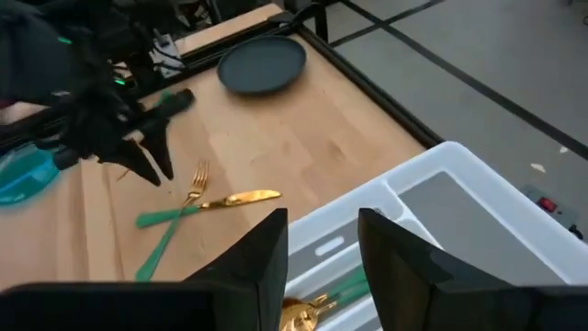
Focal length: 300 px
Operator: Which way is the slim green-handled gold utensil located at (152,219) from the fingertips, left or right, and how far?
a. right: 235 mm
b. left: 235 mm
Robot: b
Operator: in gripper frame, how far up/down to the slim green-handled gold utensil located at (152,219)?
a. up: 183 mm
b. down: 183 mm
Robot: b
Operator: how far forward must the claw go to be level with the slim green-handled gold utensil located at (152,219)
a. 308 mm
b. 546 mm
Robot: a
